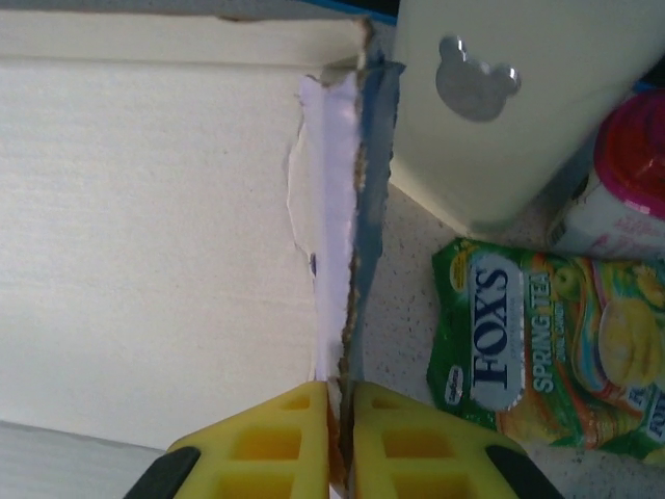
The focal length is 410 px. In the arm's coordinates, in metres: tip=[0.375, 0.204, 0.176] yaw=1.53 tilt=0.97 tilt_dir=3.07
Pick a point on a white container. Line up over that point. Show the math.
White container: pixel (559, 61)
Where the gripper would land: (340, 404)
Offset right in the image ≈ 0.096 m
Offset up in the image ≈ 0.142 m
Image right, in the arm's axes = (cos(yaw), sin(yaw)) = (cos(1.53), sin(1.53)) = (0.041, 0.999)
Image up, in the arm's axes = (-sin(yaw), cos(yaw)) = (-0.999, 0.041)
Move = offset right · image right + offset up · image up = 0.096 · (0.041, 0.999) + 0.142 · (-0.999, 0.041) = (-0.138, 0.102) m
New position = tip + move = (0.375, 0.204) + (-0.138, 0.102) = (0.237, 0.306) m
Length of the move = √((-0.138)² + 0.102²) = 0.172 m
Lined up before the move (within 0.02 m)? 0.172 ≥ 0.02, so no
